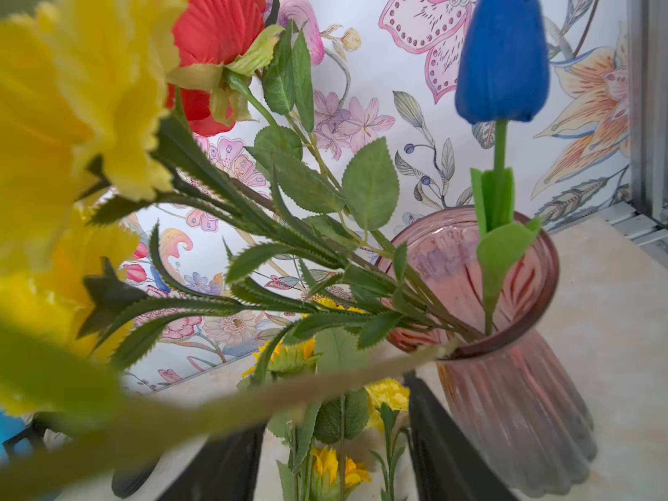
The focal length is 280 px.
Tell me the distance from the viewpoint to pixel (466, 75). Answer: approximately 111 mm
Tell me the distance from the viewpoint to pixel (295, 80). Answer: approximately 151 mm
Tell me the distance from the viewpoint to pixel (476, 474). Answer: approximately 60 mm
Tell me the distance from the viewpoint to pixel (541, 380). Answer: approximately 172 mm
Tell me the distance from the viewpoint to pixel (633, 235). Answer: approximately 325 mm
